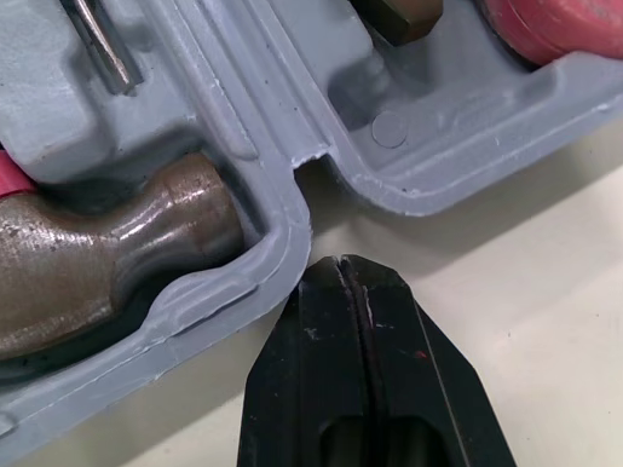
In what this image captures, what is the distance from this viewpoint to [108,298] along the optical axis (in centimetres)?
8.1

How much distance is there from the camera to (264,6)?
0.090 metres

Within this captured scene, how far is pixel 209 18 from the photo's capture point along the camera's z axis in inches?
3.46

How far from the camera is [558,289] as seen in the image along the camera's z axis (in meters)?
0.110

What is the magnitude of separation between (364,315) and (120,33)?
6.9cm

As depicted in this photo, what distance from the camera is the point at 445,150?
96 mm

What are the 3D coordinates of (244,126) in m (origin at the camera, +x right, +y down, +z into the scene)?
(-0.012, -0.020, 0.088)

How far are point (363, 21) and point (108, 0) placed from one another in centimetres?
5.1

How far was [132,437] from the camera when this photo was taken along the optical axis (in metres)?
0.094

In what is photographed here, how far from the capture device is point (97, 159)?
8.5 cm

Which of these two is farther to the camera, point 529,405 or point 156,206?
point 529,405

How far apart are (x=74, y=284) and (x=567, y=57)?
109 mm

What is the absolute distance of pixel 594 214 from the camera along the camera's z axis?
0.113m

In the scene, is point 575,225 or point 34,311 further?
point 575,225

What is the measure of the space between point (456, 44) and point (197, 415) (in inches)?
3.88

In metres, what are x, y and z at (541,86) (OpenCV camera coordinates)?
(0.050, -0.032, 0.103)

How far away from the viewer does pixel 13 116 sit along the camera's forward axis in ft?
0.271

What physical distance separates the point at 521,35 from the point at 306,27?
0.050 m

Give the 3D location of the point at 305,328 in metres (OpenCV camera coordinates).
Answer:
(-0.001, 0.014, 0.072)

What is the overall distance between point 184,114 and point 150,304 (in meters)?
0.036
